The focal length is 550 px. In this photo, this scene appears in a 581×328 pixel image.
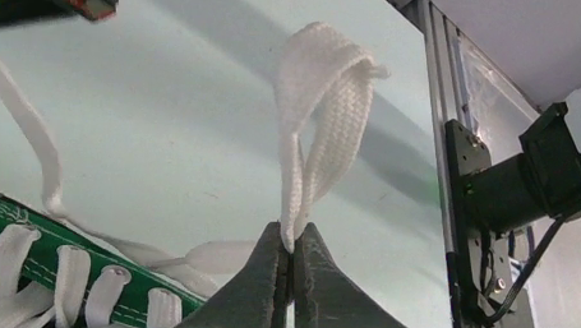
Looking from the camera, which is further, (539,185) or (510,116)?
(510,116)

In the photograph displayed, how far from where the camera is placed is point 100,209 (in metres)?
0.272

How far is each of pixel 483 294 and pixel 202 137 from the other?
0.279 m

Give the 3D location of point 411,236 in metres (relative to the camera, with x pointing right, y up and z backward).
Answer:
(0.100, -0.060, -0.450)

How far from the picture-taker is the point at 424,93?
0.588m

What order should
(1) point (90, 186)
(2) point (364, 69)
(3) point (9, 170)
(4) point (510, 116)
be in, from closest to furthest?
1. (2) point (364, 69)
2. (3) point (9, 170)
3. (1) point (90, 186)
4. (4) point (510, 116)

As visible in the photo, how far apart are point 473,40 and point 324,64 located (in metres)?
0.717

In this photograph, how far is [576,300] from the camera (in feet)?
2.013

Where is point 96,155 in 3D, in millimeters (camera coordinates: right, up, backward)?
(-100, 5, -285)

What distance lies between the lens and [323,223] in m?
0.381

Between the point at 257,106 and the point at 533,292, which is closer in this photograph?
the point at 257,106

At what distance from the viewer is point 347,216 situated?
15.87 inches

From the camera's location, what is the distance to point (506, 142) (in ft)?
2.217

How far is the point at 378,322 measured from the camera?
0.264ft

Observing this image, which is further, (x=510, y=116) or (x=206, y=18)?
(x=510, y=116)

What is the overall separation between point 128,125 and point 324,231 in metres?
0.150

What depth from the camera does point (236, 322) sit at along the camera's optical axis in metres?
0.080

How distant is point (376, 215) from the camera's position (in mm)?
428

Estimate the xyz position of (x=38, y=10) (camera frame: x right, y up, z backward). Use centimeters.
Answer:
(-9.5, 5.8, -20.8)

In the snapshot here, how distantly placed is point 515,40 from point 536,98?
0.127 metres

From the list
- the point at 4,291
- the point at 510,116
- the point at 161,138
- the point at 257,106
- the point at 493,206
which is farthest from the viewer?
the point at 510,116

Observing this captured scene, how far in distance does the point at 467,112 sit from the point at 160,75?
1.350 ft

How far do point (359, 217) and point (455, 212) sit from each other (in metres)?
0.136
